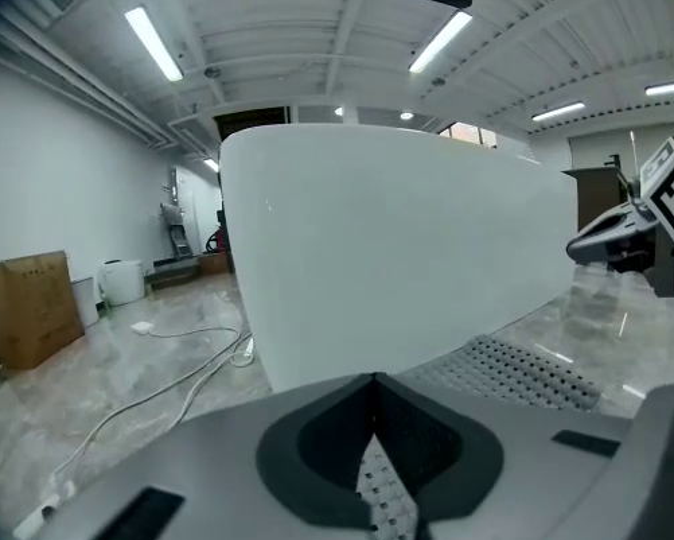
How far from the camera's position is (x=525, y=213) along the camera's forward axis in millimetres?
443

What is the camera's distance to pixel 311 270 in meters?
0.359

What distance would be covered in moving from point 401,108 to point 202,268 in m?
4.202

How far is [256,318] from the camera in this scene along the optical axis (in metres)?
0.371

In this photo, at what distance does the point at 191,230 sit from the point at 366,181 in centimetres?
491.6

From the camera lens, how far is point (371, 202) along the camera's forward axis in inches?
14.10

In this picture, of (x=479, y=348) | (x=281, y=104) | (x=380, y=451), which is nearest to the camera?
(x=380, y=451)

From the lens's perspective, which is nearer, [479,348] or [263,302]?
[263,302]

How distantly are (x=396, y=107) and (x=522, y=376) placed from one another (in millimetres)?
4069

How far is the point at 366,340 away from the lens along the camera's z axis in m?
0.400

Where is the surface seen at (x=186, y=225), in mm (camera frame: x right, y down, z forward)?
(-3175, -930, 3823)

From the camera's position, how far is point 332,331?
0.383 metres

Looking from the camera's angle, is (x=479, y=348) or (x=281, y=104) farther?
(x=281, y=104)

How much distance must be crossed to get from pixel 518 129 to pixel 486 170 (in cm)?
568.9

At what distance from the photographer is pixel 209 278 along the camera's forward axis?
8.459 ft

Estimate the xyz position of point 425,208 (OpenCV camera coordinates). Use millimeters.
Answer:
(178, -129, 379)

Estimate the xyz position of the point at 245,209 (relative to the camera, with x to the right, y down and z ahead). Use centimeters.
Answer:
(-15.6, -10.2, 32.9)

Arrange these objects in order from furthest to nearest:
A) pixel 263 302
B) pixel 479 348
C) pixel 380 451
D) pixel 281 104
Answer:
pixel 281 104 → pixel 479 348 → pixel 263 302 → pixel 380 451

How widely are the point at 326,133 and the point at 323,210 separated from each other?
0.137m

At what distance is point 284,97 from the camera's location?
2615 millimetres

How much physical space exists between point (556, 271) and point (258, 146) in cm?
105.4

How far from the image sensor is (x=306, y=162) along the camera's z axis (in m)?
0.326

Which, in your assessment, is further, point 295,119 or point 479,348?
point 295,119
